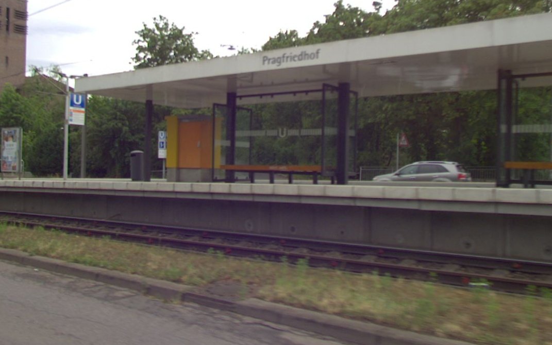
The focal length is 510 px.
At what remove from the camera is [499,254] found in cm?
894

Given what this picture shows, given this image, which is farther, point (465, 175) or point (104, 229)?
point (465, 175)

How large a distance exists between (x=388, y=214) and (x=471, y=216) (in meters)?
1.48

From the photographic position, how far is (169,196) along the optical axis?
41.1 ft

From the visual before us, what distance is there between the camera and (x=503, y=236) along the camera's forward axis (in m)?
8.86

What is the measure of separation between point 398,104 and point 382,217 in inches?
906

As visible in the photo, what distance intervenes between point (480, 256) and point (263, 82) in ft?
20.2

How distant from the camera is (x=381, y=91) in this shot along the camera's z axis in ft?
45.5

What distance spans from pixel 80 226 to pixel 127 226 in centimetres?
194

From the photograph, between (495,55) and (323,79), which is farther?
(323,79)

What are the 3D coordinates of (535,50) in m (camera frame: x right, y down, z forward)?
(4.32, -2.00, 8.96)

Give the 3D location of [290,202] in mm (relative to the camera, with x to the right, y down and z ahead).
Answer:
(277, 584, 10505)

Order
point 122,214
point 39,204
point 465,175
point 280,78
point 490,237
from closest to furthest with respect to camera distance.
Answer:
point 490,237 → point 280,78 → point 122,214 → point 39,204 → point 465,175

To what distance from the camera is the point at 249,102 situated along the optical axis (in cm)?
1682

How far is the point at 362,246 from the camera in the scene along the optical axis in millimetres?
10097

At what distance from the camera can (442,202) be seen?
8.79m

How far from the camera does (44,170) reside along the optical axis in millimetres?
49210

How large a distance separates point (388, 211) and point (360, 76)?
128 inches

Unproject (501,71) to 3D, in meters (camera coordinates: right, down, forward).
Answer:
(4.57, -2.02, 10.86)

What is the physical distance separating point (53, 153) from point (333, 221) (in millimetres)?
45386

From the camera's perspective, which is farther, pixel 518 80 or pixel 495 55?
pixel 518 80

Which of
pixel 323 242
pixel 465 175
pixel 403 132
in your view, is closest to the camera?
pixel 323 242

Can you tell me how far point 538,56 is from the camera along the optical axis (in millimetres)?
10542
